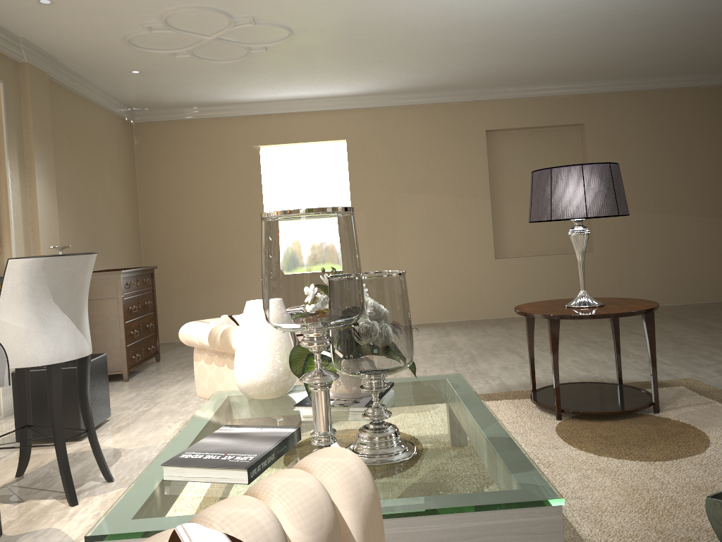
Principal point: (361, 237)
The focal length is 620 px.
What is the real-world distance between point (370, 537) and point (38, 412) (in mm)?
2696

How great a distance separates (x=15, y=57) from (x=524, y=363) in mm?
3926

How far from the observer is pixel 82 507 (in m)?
2.31

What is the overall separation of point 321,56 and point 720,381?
3512 millimetres

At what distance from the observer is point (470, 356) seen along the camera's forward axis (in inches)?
180

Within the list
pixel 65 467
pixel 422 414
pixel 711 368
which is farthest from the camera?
pixel 422 414

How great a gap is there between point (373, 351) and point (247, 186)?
16.3 ft

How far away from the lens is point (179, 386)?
426cm

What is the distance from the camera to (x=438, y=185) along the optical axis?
643cm

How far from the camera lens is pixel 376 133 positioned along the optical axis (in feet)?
21.1

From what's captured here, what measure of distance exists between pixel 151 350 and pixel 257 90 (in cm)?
254

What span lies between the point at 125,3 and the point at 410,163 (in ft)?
11.2

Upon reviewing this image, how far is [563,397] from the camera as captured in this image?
3103mm

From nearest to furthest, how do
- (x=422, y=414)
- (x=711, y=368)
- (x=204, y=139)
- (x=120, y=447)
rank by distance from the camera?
(x=120, y=447) → (x=711, y=368) → (x=422, y=414) → (x=204, y=139)

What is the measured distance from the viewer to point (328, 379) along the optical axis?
1.51 m

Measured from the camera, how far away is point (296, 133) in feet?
21.0

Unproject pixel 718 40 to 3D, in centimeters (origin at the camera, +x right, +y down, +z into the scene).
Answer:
(301, -166, 525)

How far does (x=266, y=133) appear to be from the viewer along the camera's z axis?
6406 millimetres

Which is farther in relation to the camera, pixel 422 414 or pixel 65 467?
pixel 422 414

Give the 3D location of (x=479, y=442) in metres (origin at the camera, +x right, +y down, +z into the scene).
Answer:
(1.05, 1.81, 5.53)

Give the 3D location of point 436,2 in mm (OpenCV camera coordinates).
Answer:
(479, -1484, 3945)
